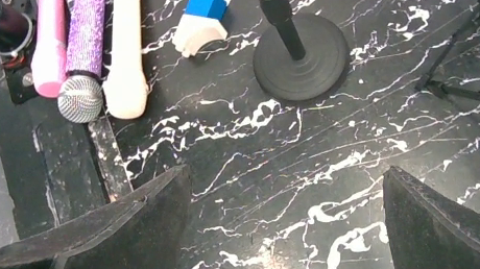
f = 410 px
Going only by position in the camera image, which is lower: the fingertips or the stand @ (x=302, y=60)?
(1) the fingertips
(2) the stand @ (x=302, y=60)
(1) the fingertips
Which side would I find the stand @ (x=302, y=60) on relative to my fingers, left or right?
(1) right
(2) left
(1) right
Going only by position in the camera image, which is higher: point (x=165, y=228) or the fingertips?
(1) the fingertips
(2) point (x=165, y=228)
(1) the fingertips
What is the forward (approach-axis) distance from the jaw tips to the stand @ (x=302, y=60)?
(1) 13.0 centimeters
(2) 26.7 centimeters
(2) 26.7 centimeters
